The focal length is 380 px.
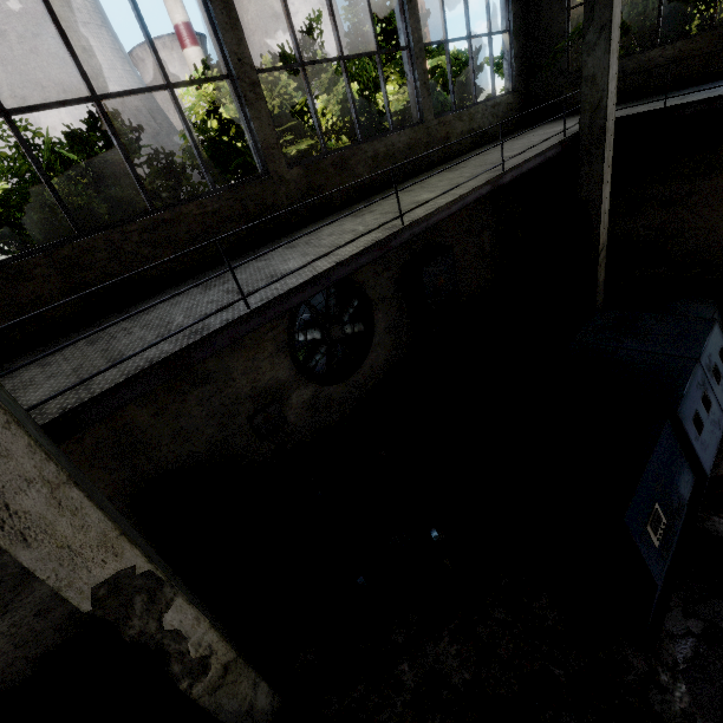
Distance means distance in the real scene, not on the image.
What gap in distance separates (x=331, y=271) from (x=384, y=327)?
4.56 metres

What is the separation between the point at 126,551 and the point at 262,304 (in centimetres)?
222

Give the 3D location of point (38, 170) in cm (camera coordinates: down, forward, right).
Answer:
(-212, 417, -359)

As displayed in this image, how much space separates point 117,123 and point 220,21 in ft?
51.3

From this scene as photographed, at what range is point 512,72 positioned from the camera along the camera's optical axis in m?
10.1

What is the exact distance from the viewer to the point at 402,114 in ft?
41.1

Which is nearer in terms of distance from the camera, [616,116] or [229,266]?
[229,266]

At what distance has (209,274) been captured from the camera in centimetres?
535

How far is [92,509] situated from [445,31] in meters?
10.4

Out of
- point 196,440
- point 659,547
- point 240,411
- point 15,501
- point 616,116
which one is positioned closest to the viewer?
point 15,501

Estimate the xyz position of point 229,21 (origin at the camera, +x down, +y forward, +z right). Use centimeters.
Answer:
(-460, 515, -179)

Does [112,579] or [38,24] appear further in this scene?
[38,24]

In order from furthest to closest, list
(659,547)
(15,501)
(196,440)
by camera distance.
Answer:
1. (196,440)
2. (659,547)
3. (15,501)

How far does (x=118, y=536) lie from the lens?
2601mm

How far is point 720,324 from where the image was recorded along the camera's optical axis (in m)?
5.40

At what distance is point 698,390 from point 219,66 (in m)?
14.8

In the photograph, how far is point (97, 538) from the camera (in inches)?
98.8

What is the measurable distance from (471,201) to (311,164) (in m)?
2.76

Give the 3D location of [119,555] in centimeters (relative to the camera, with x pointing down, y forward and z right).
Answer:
(137, 263, -171)

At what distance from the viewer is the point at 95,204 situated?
52.3 ft

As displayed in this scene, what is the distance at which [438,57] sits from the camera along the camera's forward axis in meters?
24.7

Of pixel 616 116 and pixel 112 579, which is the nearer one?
pixel 112 579

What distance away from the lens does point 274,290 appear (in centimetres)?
384
